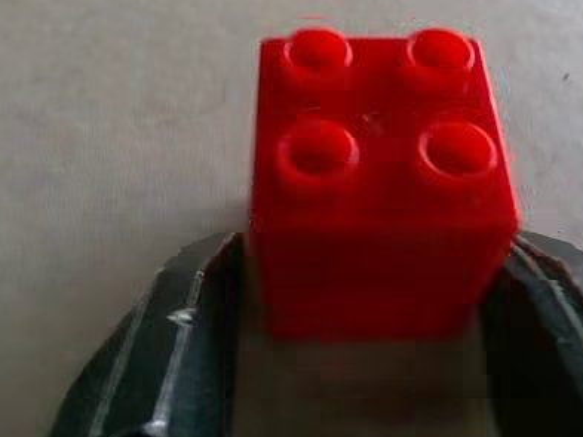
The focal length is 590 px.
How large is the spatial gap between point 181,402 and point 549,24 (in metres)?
0.123

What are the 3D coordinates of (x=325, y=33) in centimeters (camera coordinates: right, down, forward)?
(0.5, -2.7, 8.4)

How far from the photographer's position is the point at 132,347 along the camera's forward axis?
7.0cm

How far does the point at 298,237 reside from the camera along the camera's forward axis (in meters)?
0.072

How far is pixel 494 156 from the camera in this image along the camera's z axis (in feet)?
0.233

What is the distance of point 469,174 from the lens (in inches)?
2.78

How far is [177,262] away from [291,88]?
0.104 ft

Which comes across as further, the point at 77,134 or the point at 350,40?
the point at 77,134

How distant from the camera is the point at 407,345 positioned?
0.309 ft

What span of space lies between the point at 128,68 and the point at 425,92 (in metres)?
0.077

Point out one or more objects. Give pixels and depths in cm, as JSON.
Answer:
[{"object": "small red studded plastic brick", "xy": [379, 185], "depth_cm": 7.3}]

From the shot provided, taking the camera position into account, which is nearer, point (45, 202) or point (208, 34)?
point (45, 202)

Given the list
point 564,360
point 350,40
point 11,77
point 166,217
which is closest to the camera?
point 564,360

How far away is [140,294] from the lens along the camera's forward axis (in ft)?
0.333

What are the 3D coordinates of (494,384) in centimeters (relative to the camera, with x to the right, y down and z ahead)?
(3.0, 2.5, 8.7)

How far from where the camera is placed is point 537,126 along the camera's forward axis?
120 mm

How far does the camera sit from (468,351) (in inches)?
3.68
